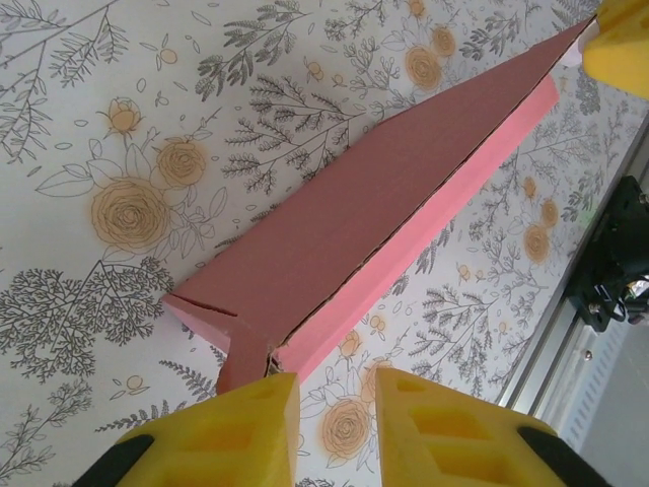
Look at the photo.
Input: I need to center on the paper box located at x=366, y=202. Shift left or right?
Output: Right.
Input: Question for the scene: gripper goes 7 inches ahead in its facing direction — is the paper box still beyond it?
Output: No.
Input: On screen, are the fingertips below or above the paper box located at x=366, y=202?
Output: Below.
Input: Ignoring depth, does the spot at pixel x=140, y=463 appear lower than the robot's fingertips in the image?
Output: Yes.
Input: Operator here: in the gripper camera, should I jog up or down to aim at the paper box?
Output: Up.
